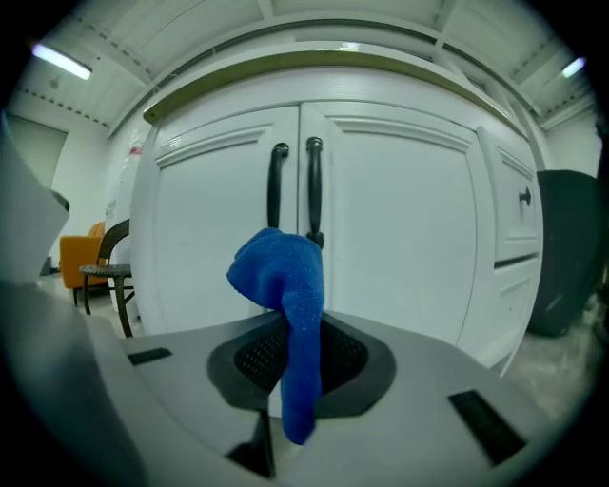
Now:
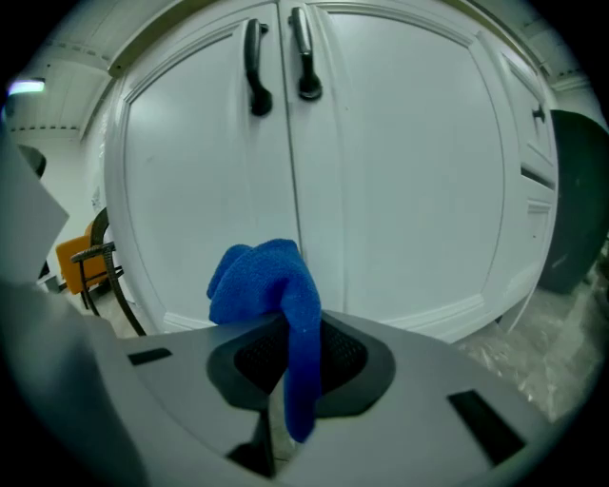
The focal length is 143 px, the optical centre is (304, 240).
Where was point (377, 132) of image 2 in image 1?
[359, 277]
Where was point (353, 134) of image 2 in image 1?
[342, 279]
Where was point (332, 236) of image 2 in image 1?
hidden
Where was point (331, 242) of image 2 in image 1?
hidden
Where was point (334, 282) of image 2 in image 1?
hidden
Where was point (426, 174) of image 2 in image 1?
[392, 302]
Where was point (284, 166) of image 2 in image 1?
hidden
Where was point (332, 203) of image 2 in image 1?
hidden
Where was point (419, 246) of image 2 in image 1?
hidden
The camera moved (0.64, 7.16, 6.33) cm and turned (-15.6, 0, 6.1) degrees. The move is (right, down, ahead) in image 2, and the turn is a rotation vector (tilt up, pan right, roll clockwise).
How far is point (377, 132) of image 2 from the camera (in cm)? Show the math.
In image 1: (359, 277)
Lens distortion: too large to triangulate
Estimated depth: about 8.3 cm
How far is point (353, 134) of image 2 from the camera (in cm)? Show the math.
In image 1: (342, 279)
Lens distortion: too large to triangulate
Estimated depth: about 8.5 cm
